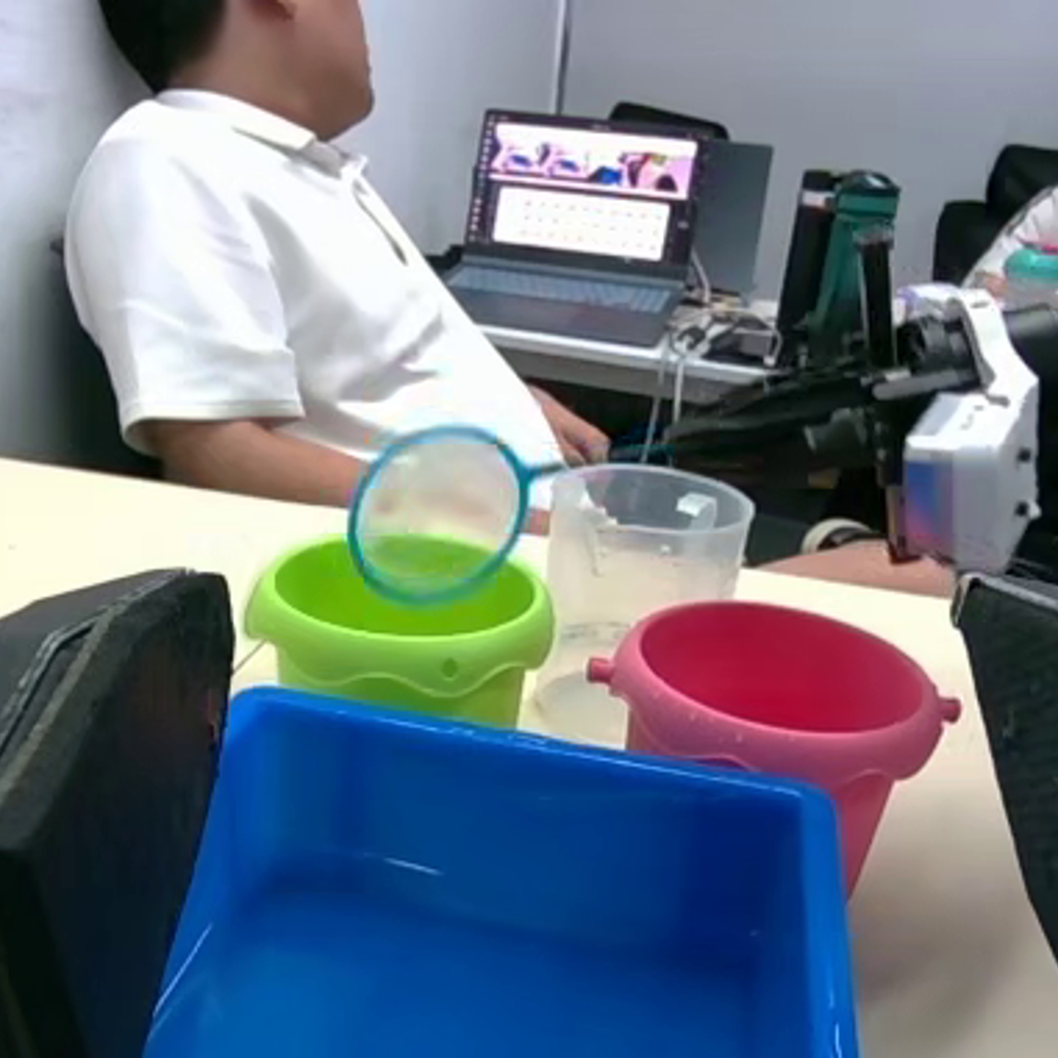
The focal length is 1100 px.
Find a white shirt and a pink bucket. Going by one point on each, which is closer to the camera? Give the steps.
White shirt: at (248, 284), depth: about 88.7 cm
Pink bucket: at (712, 673), depth: about 37.9 cm
Compare the depths: 37.9 < 88.7
Closer to the camera: pink bucket
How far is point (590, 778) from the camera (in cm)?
32.7
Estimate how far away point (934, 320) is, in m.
0.360
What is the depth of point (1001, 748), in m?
0.092
